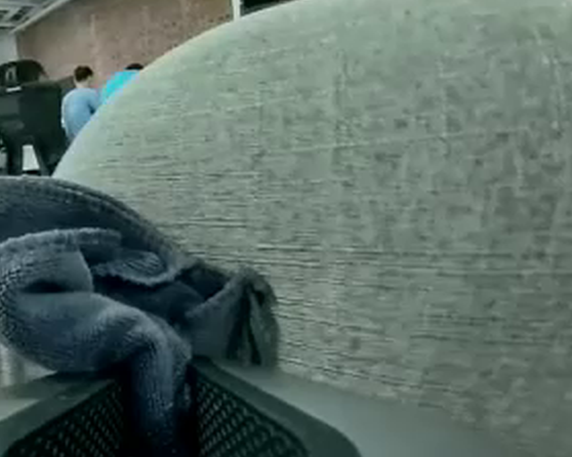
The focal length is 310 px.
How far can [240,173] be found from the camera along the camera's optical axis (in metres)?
0.097

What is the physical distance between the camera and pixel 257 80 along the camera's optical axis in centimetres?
9.5

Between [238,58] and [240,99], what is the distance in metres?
0.016

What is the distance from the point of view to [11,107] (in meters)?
1.145

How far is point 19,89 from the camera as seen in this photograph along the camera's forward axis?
3.682 feet

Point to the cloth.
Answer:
(80, 281)

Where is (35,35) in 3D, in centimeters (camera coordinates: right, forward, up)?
(-356.7, 317.8, 305.7)

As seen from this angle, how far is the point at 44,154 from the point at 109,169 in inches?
72.68

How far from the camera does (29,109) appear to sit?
1209 mm

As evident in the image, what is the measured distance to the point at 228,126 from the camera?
96 mm

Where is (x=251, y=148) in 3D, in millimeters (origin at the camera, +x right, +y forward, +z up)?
(-10, 96, 25)

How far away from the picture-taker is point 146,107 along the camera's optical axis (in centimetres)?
10.2

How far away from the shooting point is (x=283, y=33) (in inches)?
3.74
